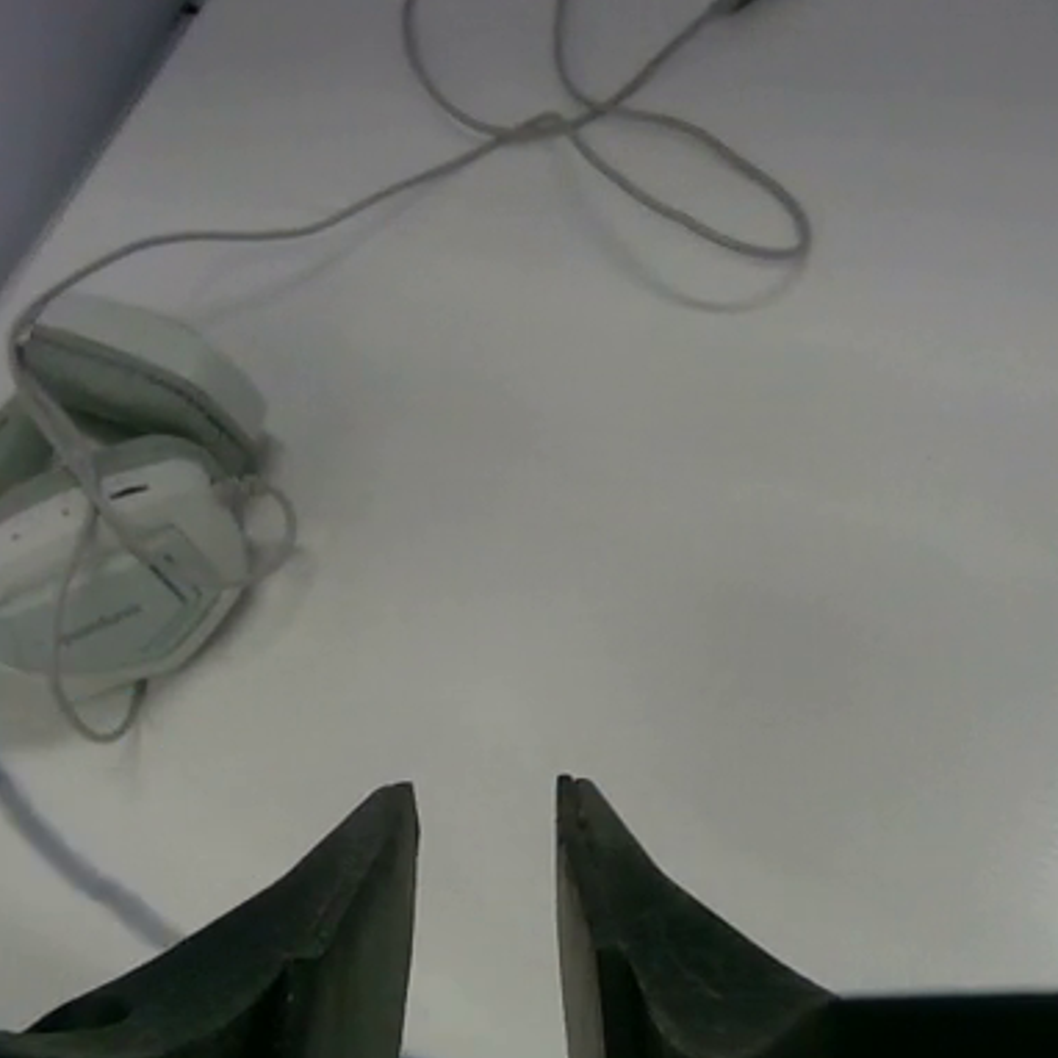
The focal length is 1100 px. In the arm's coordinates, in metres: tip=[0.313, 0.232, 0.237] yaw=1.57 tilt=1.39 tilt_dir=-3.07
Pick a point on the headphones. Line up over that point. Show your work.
Headphones: pixel (15, 585)
Going straight down, the gripper lands at: (793, 1050)
Gap right in the picture: about -0.246 m
Gap up in the picture: about 0.167 m
Picture right, in the arm's axes = (cos(yaw), sin(yaw)) = (cos(1.57), sin(1.57)) = (0.001, 1.000)
Picture up, in the arm's axes = (-sin(yaw), cos(yaw)) = (-1.000, 0.001)
Move = gap right * picture right + gap up * picture up = -0.246 * (0.001, 1.000) + 0.167 * (-1.000, 0.001) = (-0.167, -0.246) m
Target = tip + move = (0.313, 0.232) + (-0.167, -0.246) = (0.146, -0.014) m
Distance to move = sqrt((-0.167)^2 + (-0.246)^2) = 0.297 m
Already lined up (within 0.02 m)? 0.297 >= 0.02, so no
